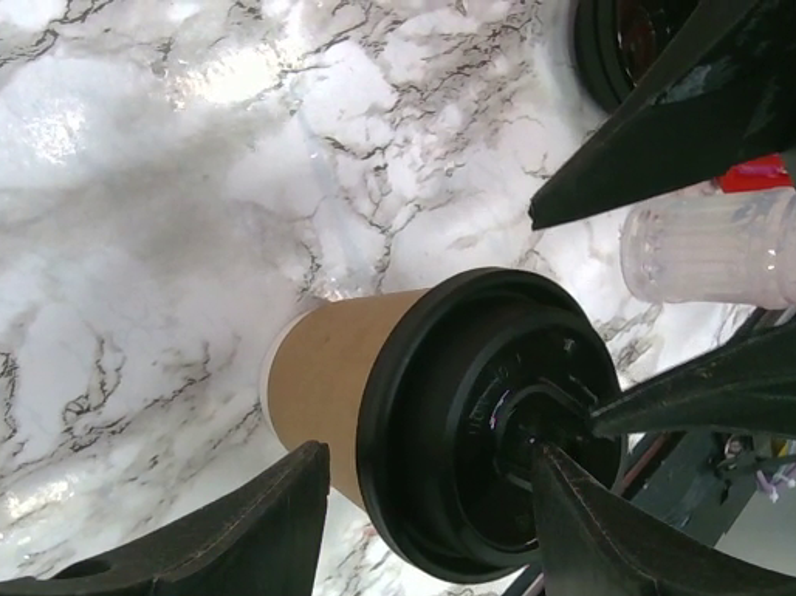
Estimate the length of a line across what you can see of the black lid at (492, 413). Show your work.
Physical size ≈ 7.6 cm
Edges: (374, 523), (589, 324)
Size in pixels = √((589 − 374)² + (523 − 324)²) = 293 px
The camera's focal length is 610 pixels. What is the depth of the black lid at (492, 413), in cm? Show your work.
Distance from the camera = focal length × physical size ÷ size in pixels = 610 × 7.6 ÷ 293 = 15.8 cm
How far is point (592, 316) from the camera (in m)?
0.36
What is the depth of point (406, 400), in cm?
14.6
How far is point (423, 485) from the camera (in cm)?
14.2
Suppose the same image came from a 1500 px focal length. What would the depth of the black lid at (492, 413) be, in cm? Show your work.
Distance from the camera = focal length × physical size ÷ size in pixels = 1500 × 7.6 ÷ 293 = 38.9 cm
